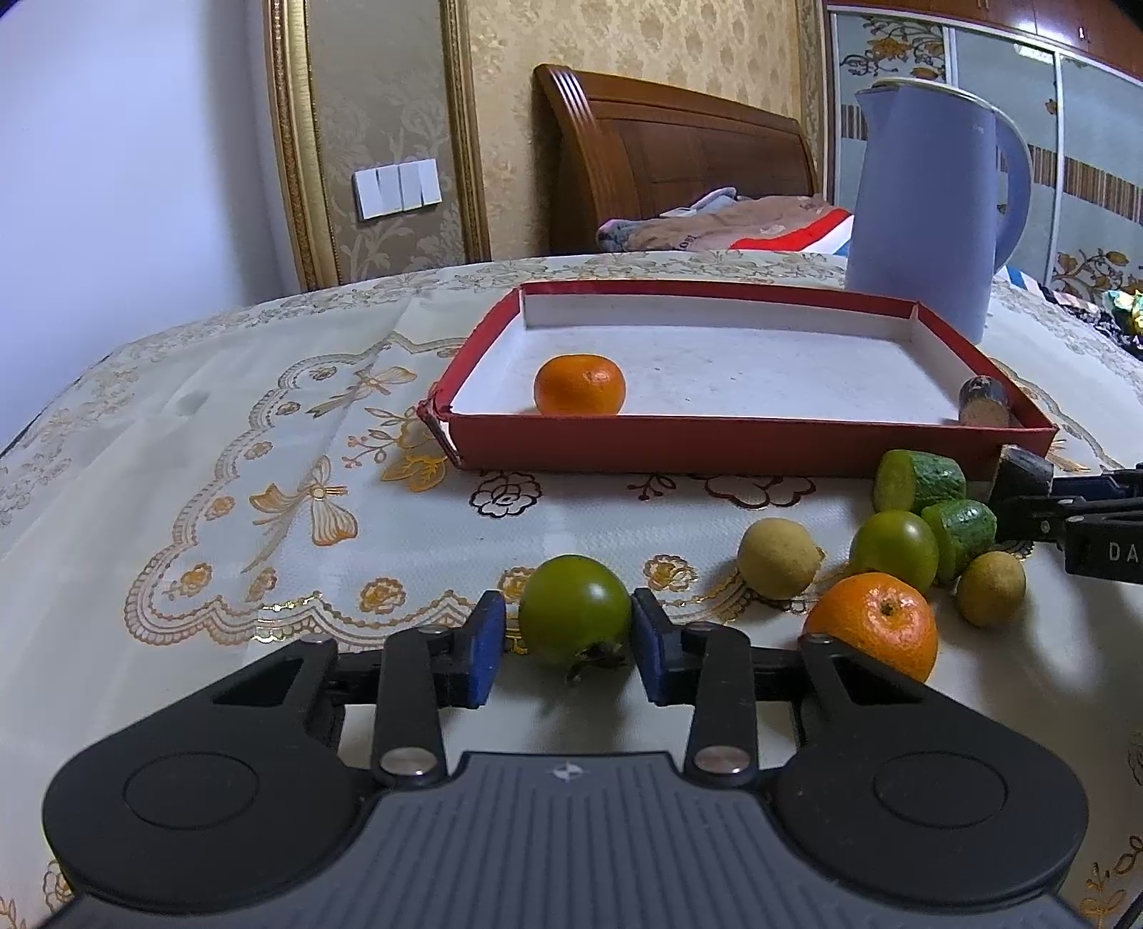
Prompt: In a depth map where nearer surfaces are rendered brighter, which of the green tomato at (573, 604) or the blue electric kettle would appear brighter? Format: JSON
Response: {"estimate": "the green tomato"}

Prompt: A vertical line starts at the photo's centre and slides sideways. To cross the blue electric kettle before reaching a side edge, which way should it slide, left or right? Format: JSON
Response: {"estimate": "right"}

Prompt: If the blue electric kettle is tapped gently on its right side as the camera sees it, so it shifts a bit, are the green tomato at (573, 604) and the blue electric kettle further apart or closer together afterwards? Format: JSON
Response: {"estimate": "closer together"}

